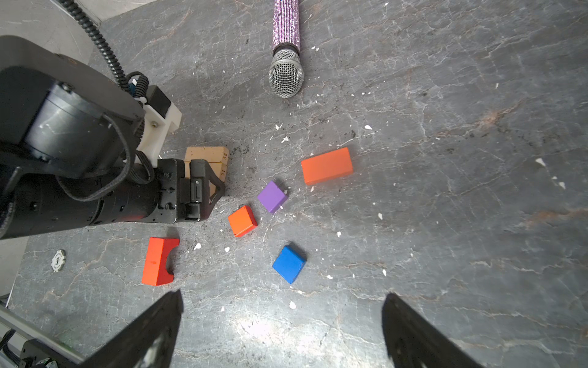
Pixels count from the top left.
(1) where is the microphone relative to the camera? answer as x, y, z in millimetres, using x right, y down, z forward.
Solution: (6, -136, 270)
